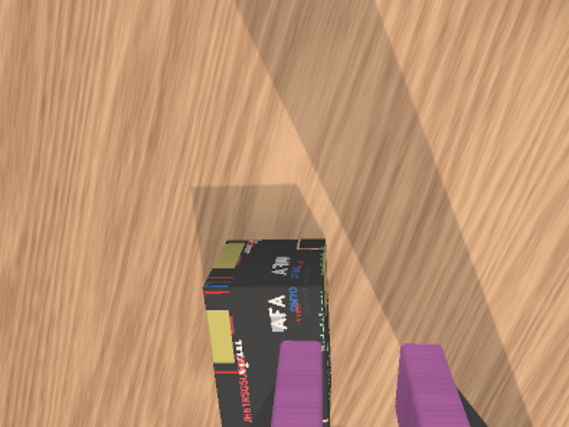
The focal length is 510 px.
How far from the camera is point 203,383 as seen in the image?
1.137 ft

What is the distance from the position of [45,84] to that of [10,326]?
0.539 ft

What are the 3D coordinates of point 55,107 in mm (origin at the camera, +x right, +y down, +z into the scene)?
(-126, -58, 288)

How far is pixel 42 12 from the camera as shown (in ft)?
0.884

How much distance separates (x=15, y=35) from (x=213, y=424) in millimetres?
270

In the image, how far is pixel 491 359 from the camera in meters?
0.316

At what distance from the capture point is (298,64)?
0.867 feet

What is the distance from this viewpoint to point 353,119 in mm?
271

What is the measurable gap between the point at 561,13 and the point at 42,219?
0.305 m

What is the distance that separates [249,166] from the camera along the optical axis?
288 millimetres

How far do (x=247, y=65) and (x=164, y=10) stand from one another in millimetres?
49

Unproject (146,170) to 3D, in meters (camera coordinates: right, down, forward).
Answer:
(-0.078, -0.024, 0.295)

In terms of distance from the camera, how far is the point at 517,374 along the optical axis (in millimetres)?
318

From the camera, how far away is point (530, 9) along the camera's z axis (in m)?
0.242
